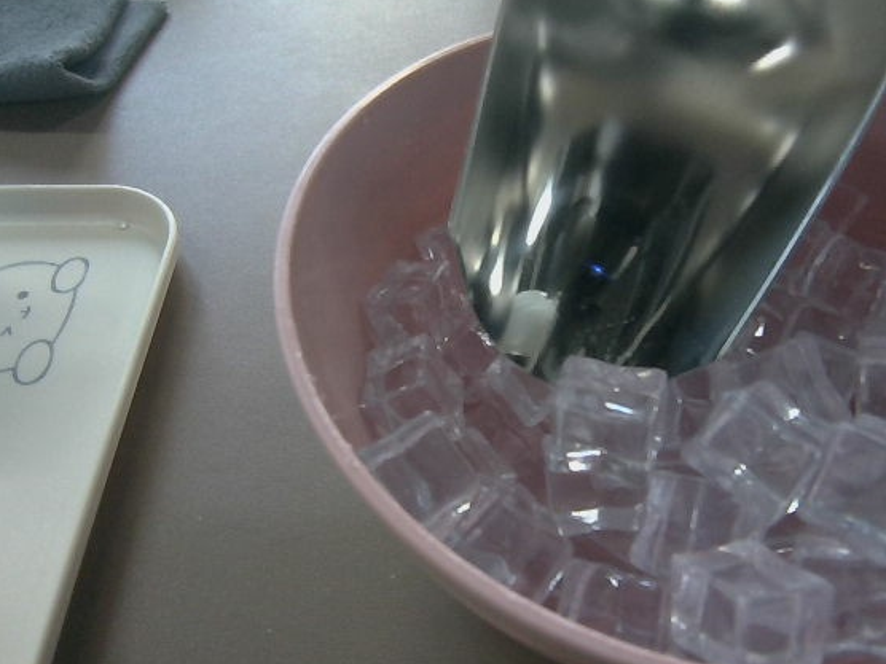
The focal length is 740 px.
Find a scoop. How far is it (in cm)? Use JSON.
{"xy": [595, 161], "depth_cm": 19.7}
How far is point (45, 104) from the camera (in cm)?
35.1
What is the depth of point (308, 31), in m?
0.40
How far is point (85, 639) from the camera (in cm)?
20.4
